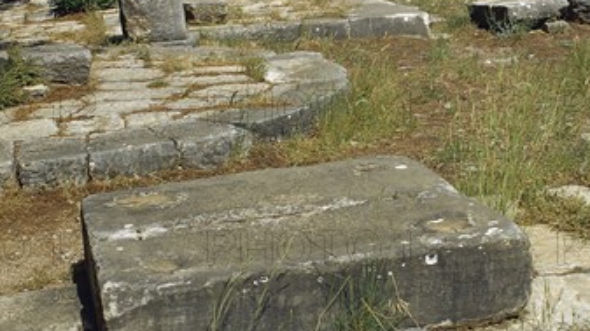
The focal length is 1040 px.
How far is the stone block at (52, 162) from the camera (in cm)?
480.5
